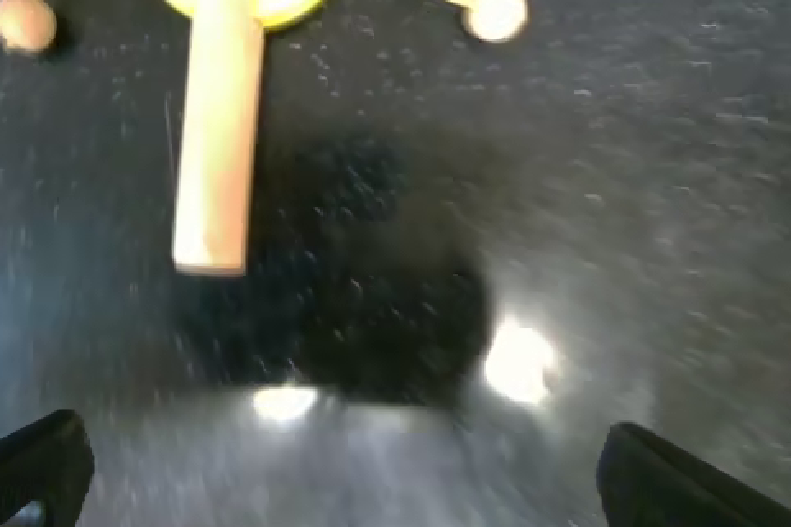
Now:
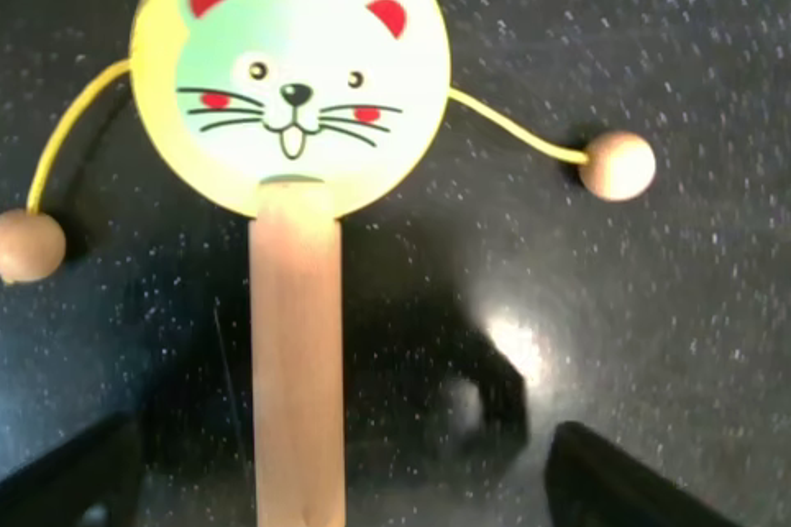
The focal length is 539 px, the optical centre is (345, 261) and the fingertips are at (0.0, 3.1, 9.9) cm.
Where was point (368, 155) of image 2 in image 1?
out of view
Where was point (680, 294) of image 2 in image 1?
[547, 137]
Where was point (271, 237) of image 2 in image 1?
[204, 27]
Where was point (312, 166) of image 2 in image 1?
out of view
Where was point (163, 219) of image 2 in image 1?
[133, 22]
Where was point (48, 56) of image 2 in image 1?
out of view
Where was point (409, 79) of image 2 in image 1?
out of view
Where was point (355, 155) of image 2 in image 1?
out of view
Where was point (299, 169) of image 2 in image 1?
out of view
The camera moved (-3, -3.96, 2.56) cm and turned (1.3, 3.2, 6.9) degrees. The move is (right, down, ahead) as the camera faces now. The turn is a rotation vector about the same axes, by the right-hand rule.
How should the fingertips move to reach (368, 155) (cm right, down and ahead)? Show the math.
Match in image 1: out of view, so can't triangulate
Depth by eye ≈ 8.9 cm
Right of the camera = (x − centre x) × depth / focal length = (368 − 345) × 8.9 / 539 = 0.4 cm
Down from the camera = (y − centre y) × depth / focal length = (155 − 261) × 8.9 / 539 = -1.8 cm
Offset = (right, down, depth) − fingertips = (0.4, -1.8, 8.9) − (0.0, 3.1, 9.9) = (0.4, -4.9, -1.0) cm
Would the fingertips close on that exact spot? no
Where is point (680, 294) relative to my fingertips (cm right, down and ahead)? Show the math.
Match in image 1: (547, 137)
Lens distortion: small
Corrected for the turn = (547, 137) rotated by (-1.3, -3.2, -6.9) degrees = (497, 131)
Shift in x = 497 − 680 = -183 px
Pixels from centre = 497 − 345 = 152 px
Depth = (focal length × move right − pixels from centre × move ahead) / shift = (539 × (-3) − 152 × 2.56) / (-183) = (-1617 − 389.12) / (-183) = -2006.12 / (-183) = 11.0 cm
Right of the camera = (x − centre x) × depth / focal length = (680 − 345) × 11.0 / 539 = 6.8 cm
Down from the camera = (y − centre y) × depth / focal length = (294 − 261) × 11.0 / 539 = 0.7 cm
Offset = (right, down, depth) − fingertips = (6.8, 0.7, 11.0) − (0.0, 3.1, 9.9) = (6.8, -2.4, 1.1) cm
Would the fingertips close on that exact spot? no
